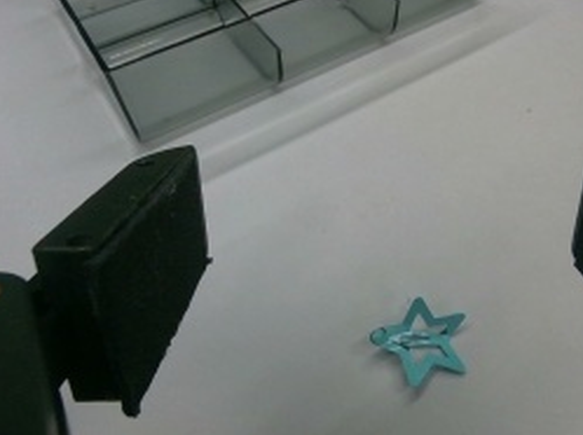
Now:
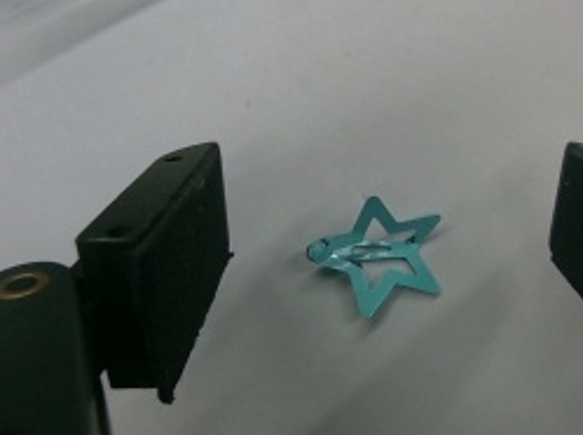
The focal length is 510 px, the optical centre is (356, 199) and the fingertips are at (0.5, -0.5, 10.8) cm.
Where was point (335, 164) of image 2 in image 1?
[389, 275]
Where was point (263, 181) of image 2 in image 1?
[333, 285]
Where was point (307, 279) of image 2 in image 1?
[369, 358]
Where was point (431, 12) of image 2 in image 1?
[455, 170]
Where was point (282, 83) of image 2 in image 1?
[347, 216]
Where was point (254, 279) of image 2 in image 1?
[328, 356]
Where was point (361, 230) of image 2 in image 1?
[409, 322]
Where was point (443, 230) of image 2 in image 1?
[467, 326]
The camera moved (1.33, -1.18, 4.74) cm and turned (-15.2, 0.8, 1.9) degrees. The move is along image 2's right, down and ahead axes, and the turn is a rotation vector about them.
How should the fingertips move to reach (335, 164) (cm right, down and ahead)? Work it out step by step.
Same point in image 1: (389, 275)
Lens distortion: small
Without the rotation = (389, 275) rotated by (15.2, -0.8, -1.9) degrees = (382, 138)
Shift in x = 382 - 335 = 47 px
Pixels from centre = 382 - 356 = 26 px
Depth = (focal length * move right - pixels from centre * move ahead) / shift = (510 * 1.33 - 26 * 4.74) / 47 = (678.3 - 123.24) / 47 = 555.06 / 47 = 11.8 cm
Right of the camera = (x - centre x) * depth / focal length = (335 - 356) * 11.8 / 510 = -0.5 cm
Down from the camera = (y - centre y) * depth / focal length = (164 - 199) * 11.8 / 510 = -0.8 cm
Offset = (right, down, depth) - fingertips = (-0.5, -0.8, 11.8) - (0.5, -0.5, 10.8) = (-1.0, -0.3, 1.0) cm
Between the fingers? maybe
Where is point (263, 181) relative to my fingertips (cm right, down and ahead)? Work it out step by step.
Same point in image 1: (333, 285)
Lens distortion: small
Without the rotation = (333, 285) rotated by (15.2, -0.8, -1.9) degrees = (327, 150)
Shift in x = 327 - 263 = 64 px
Pixels from centre = 327 - 356 = -29 px
Depth = (focal length * move right - pixels from centre * move ahead) / shift = (510 * 1.33 - (-29) * 4.74) / 64 = (678.3 - (-137.46)) / 64 = 815.76 / 64 = 12.7 cm
Right of the camera = (x - centre x) * depth / focal length = (263 - 356) * 12.7 / 510 = -2.3 cm
Down from the camera = (y - centre y) * depth / focal length = (181 - 199) * 12.7 / 510 = -0.4 cm
Offset = (right, down, depth) - fingertips = (-2.3, -0.4, 12.7) - (0.5, -0.5, 10.8) = (-2.8, 0.1, 1.9) cm
Between the fingers? no
